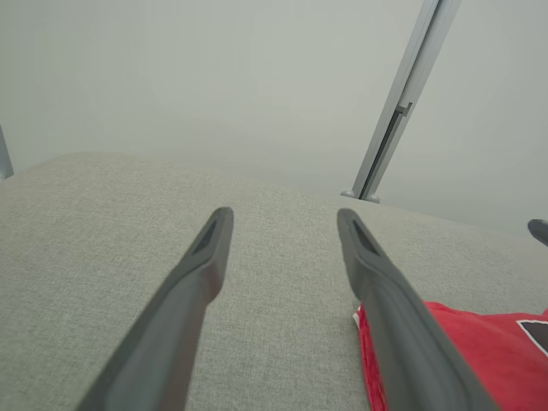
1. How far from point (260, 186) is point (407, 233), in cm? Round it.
23 centimeters
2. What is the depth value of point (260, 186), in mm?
441 millimeters
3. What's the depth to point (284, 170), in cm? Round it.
76 centimeters
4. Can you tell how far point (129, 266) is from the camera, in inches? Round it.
10 inches
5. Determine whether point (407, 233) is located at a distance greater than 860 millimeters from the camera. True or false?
false
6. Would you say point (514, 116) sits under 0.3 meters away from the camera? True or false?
false
